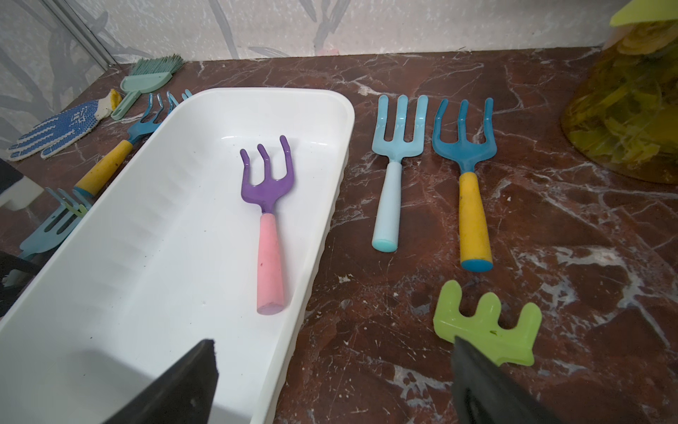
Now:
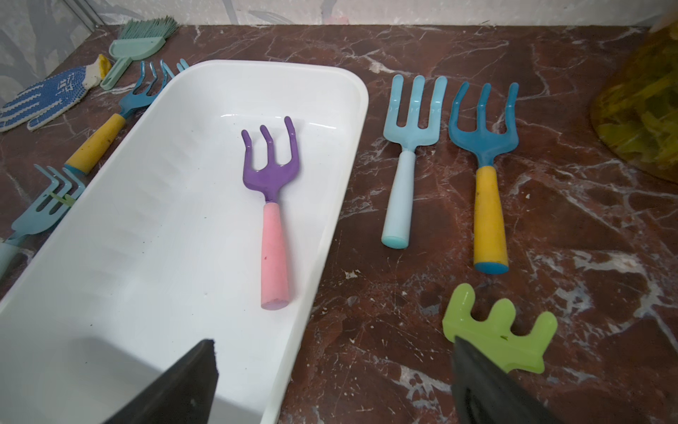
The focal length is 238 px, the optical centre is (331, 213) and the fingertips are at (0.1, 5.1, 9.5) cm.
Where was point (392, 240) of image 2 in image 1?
[382, 243]
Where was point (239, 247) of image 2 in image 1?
[237, 256]
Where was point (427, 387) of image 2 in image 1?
[421, 385]
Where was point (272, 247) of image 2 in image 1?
[268, 254]
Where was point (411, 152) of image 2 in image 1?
[398, 163]
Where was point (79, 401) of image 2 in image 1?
[73, 411]
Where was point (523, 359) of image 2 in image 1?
[513, 353]
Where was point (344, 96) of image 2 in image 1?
[333, 116]
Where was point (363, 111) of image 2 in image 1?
[350, 127]
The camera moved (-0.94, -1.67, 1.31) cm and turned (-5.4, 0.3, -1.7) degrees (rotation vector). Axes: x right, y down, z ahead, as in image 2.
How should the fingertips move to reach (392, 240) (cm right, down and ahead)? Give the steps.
Match in image 1: (382, 243)
Lens distortion: small
With the camera's turn undone = (382, 243) rotated by (5.4, -0.3, 1.7) degrees = (380, 222)
Parallax in y = 222 − 240 = -18 px
Pixels from centre = 222 − 213 = 9 px
Depth = (focal length × move down − pixels from centre × move ahead) / parallax = (238 × (-1.67) − 9 × 1.31) / (-18) = (-397.46 − 11.79) / (-18) = -409.25 / (-18) = 22.7 cm
Right of the camera ≈ 5.8 cm
Down from the camera ≈ 2.4 cm
From the fingertips = (right, down, depth) − fingertips = (5.8, 2.4, 22.7) − (0.1, 5.1, 9.5) = (5.7, -2.7, 13.2) cm
Between the fingers? no
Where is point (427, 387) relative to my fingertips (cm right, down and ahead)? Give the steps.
Match in image 1: (421, 385)
Lens distortion: small
With the camera's turn undone = (421, 385) rotated by (5.4, -0.3, 1.7) degrees = (410, 355)
Parallax in y = 355 − 387 = -32 px
Pixels from centre = 355 − 213 = 142 px
Depth = (focal length × move down − pixels from centre × move ahead) / parallax = (238 × (-1.67) − 142 × 1.31) / (-32) = (-397.46 − 186.02) / (-32) = -583.48 / (-32) = 18.2 cm
Right of the camera ≈ 7.4 cm
Down from the camera ≈ 12.4 cm
From the fingertips = (right, down, depth) − fingertips = (7.4, 12.4, 18.2) − (0.1, 5.1, 9.5) = (7.3, 7.3, 8.7) cm
Between the fingers? no
